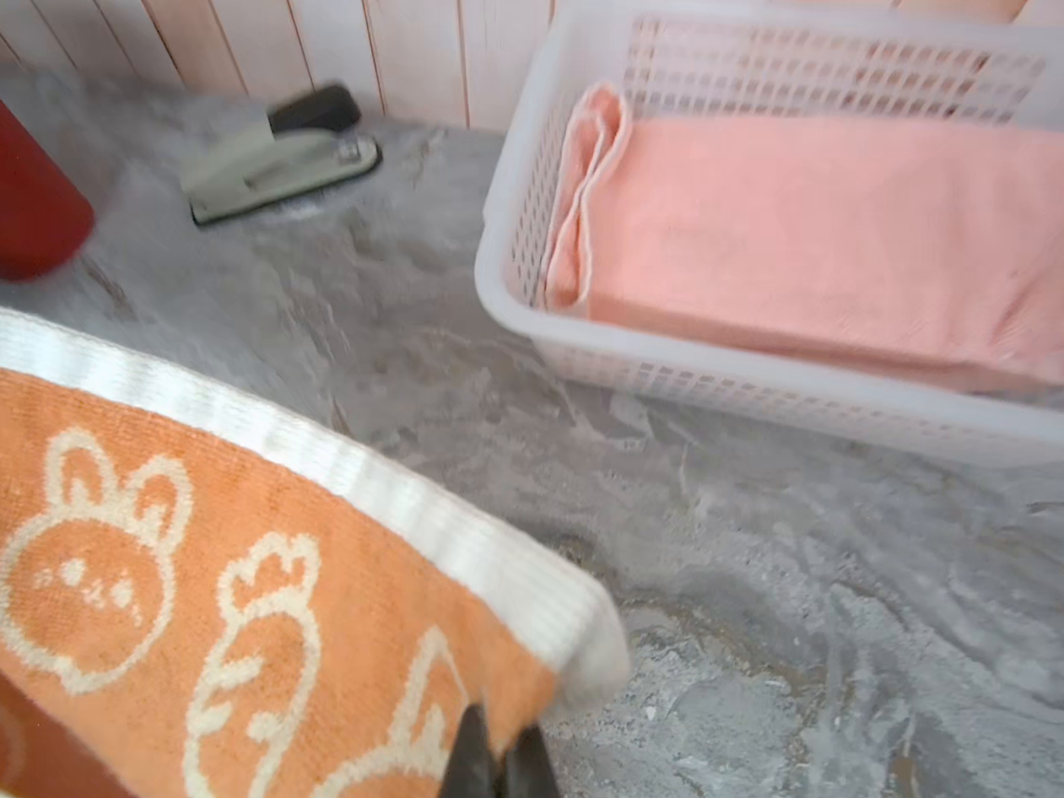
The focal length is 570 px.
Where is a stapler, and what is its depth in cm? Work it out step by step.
Location: (284, 150)
Opposite edges: (183, 192), (356, 125)
Apparent size = √((356 - 183)² + (192 - 125)²) = 186 px
Physical size ≈ 13.8 cm
Distance = focal length · physical size / apparent size = 570 · 13.8 / 186 = 42.3 cm
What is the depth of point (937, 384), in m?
0.33
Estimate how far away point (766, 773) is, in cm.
27.7
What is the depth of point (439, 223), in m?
0.44
